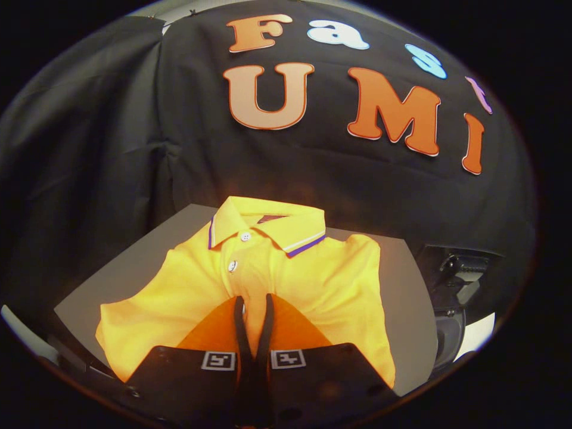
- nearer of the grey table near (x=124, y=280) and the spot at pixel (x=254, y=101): grey table near (x=124, y=280)
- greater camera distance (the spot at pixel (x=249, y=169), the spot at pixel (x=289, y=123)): spot at pixel (x=249, y=169)
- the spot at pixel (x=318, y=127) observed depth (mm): 571
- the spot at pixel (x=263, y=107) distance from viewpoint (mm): 557
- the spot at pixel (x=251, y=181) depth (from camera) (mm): 712
